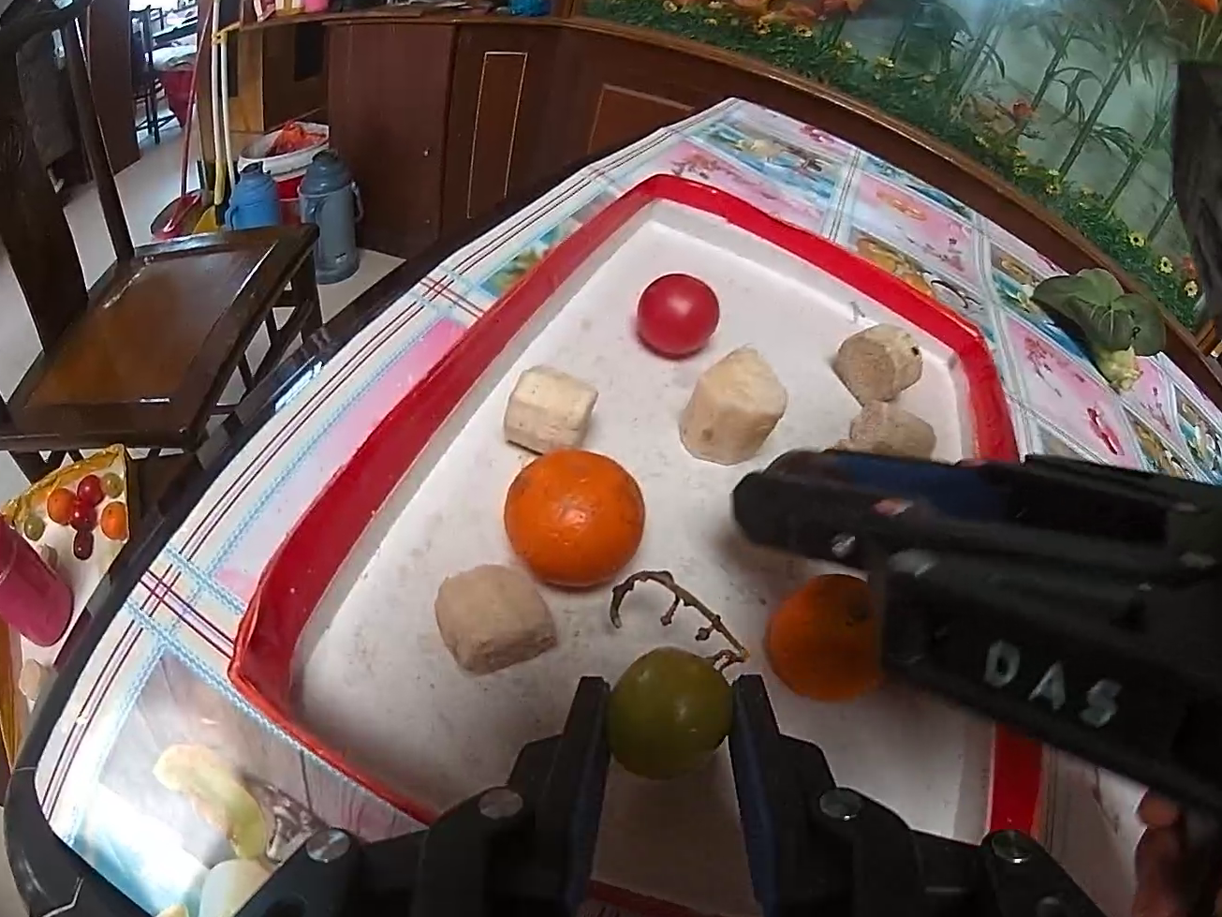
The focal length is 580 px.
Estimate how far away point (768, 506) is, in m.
0.138
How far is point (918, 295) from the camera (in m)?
0.263
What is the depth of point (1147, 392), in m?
0.423
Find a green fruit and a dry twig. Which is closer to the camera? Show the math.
Green fruit: at (672, 704), depth ≈ 10.8 cm
Dry twig: at (620, 591), depth ≈ 14.6 cm
Compare the depths: 10.8 < 14.6
Closer to the camera: green fruit
